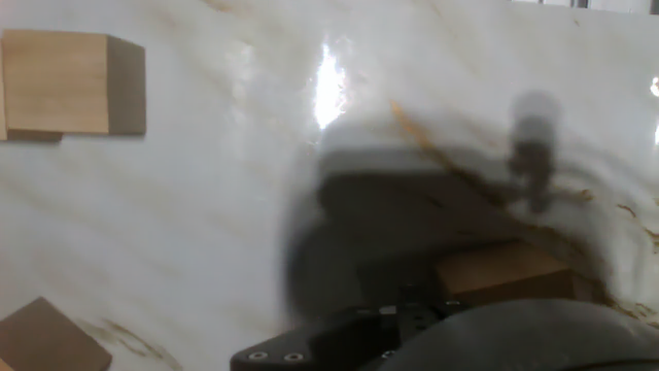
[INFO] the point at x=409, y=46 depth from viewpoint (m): 0.27
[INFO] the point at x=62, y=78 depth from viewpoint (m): 0.23
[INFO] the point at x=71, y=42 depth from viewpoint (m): 0.23
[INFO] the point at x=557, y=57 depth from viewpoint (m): 0.27
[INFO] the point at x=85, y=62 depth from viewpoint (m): 0.23
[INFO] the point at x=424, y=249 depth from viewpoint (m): 0.29
